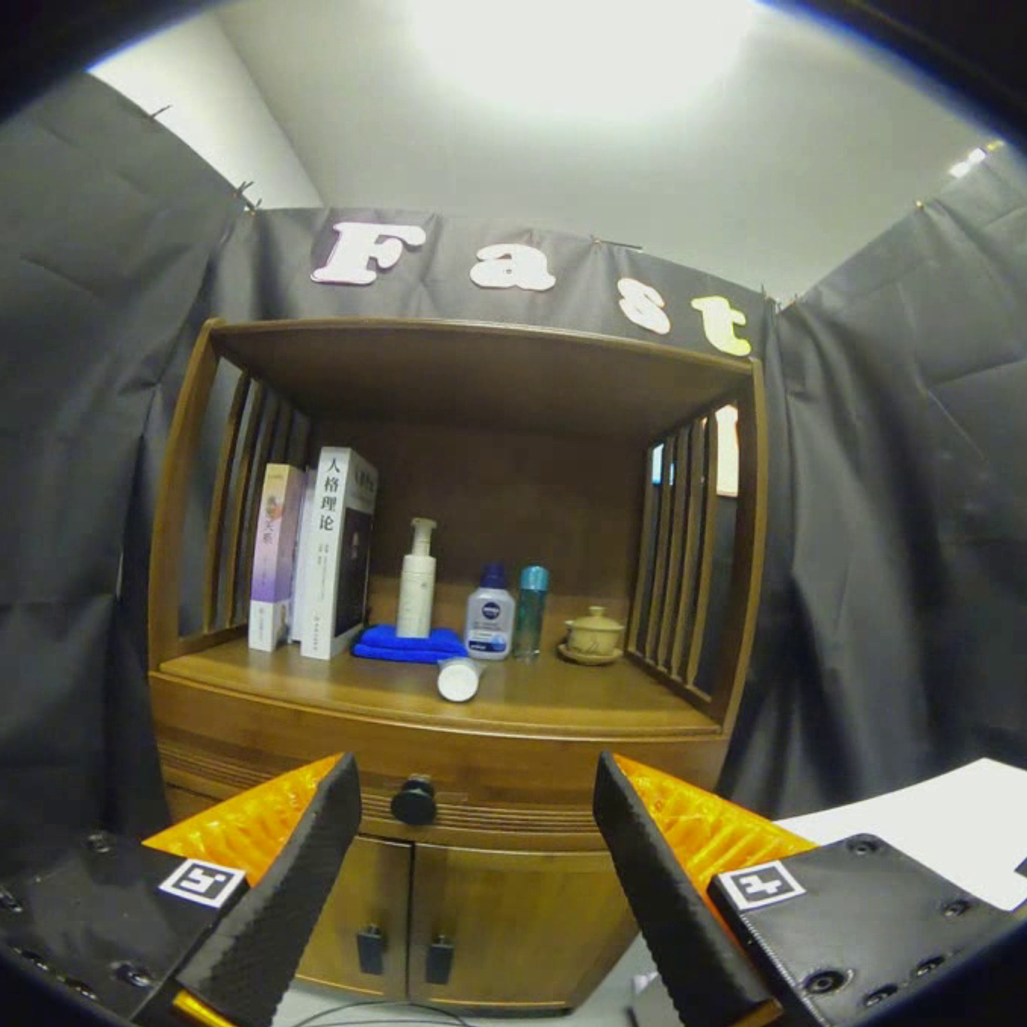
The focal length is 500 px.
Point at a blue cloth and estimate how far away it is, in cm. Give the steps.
Location: (408, 646)
Endpoints: (355, 641), (465, 649)
Span in the image = sqrt((465 - 355)^2 + (649 - 641)^2) = 110 px
Real span: about 13.3 cm
Distance from the camera = focal length * real span / span in the image = 500 * 13.3 / 110 = 60.5 cm
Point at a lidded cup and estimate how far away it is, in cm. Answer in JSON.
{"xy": [593, 635], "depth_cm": 64.6}
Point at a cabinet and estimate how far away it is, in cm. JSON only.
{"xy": [443, 892], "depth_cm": 37.6}
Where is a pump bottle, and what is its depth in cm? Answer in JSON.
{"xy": [417, 579], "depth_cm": 63.7}
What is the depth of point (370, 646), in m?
0.570
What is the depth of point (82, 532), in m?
0.698
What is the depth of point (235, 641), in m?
0.538
